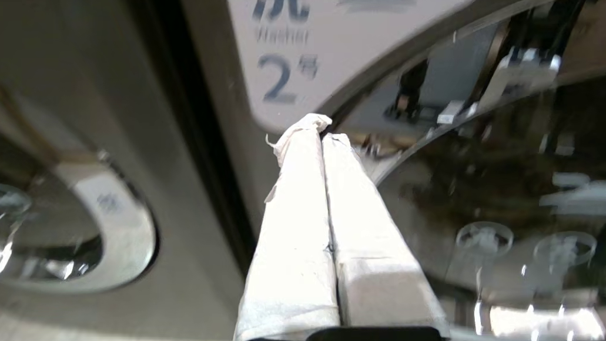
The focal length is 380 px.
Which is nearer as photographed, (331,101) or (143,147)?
(331,101)

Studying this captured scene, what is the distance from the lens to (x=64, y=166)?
392 mm

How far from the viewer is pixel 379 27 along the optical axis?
9.81 inches

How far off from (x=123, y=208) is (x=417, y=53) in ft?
1.194

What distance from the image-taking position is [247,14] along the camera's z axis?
0.813 ft

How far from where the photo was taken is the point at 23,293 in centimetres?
63.6

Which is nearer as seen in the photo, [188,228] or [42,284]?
[188,228]

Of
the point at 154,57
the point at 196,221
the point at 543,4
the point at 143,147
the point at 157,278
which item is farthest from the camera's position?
the point at 157,278

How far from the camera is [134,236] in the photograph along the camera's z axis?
481 millimetres

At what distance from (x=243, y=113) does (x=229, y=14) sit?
0.285ft

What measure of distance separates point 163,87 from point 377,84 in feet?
0.566

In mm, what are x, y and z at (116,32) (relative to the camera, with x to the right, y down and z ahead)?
(-138, -102, 272)

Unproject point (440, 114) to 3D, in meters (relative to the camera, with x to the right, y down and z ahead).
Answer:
(0.109, -0.044, 0.306)

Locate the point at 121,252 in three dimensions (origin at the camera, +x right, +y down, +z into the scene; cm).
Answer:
(-24.8, 11.2, 51.0)

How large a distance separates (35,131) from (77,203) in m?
0.116

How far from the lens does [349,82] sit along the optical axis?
0.937ft

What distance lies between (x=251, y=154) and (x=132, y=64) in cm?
12.6

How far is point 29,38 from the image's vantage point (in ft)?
0.905

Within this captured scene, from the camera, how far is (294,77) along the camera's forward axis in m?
0.285

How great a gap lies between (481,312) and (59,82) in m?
0.613

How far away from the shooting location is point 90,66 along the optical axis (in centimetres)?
29.6

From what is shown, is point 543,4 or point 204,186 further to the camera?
point 204,186

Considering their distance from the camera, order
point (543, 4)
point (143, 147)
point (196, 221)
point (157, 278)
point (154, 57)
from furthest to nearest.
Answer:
point (157, 278) > point (196, 221) > point (143, 147) > point (154, 57) > point (543, 4)
